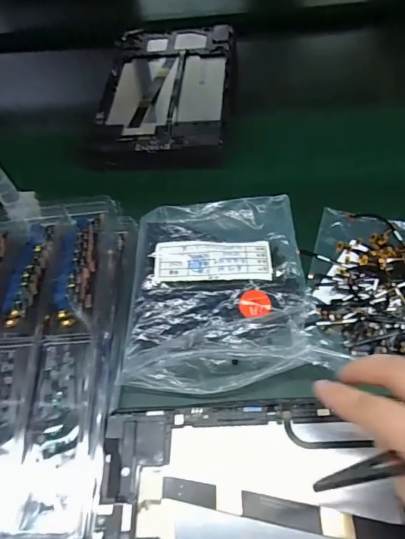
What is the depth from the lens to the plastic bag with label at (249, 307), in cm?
35.2
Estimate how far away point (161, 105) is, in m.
0.49
